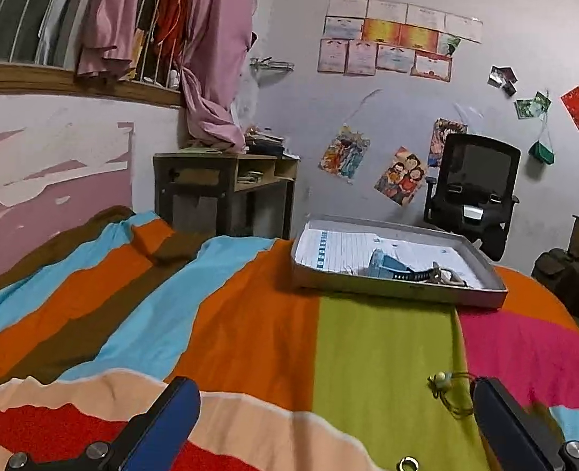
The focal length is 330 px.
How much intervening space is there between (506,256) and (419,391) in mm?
2320

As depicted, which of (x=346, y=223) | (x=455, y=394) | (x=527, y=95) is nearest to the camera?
(x=455, y=394)

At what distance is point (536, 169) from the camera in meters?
1.931

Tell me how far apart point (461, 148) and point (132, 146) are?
1604mm

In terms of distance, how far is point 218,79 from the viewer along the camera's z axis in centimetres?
151.4

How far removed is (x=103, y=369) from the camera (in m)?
0.378

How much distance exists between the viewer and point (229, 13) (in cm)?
140.3

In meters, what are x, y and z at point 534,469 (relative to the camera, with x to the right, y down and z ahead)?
(0.058, 0.055, 0.048)

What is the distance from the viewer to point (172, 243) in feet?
3.079

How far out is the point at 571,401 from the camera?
0.299 meters

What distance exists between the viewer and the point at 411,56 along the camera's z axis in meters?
2.027

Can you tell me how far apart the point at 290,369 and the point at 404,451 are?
0.533ft

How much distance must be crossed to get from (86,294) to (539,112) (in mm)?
2808

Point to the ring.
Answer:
(408,466)

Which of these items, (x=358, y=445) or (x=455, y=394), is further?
(x=455, y=394)

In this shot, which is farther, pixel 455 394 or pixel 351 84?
pixel 351 84

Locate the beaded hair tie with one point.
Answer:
[450,390]

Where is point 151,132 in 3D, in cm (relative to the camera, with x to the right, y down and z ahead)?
(-59.2, -44.9, 127.4)

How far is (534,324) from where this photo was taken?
419 millimetres
